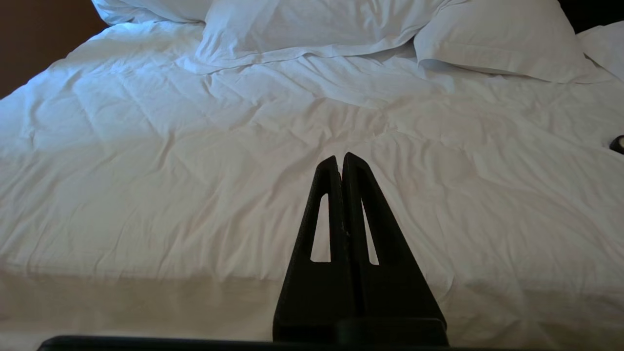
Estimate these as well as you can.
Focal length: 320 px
farther from camera: point (441,215) or point (30,92)?
Answer:
point (30,92)
For my depth test, please say which of point (166,33) and point (173,230) is the farther object.
Answer:
point (166,33)
What is the distance between the camera and point (205,314)? Measure in metres.
Answer:
0.530 m
Tell me how far into the scene point (520,121) sits, measured from the camera. Measure in metres.
Answer:
0.675 m
I'd like the distance from the camera to point (167,302). Measure in metres.
Answer:
0.517 m
